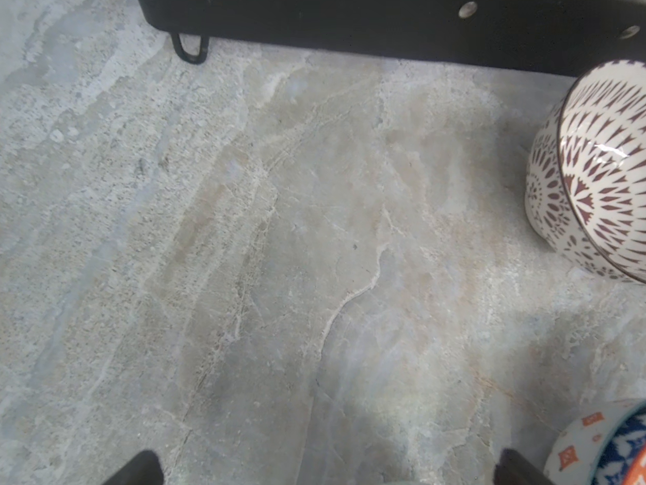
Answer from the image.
From the look of it, point (x=108, y=288) is 17 cm from the camera.
Of point (x=394, y=62) and point (x=310, y=267), the one farther from the camera is point (x=394, y=62).
In terms of distance to the camera, between point (x=118, y=366) and point (x=381, y=203) the larger belongs to point (x=381, y=203).
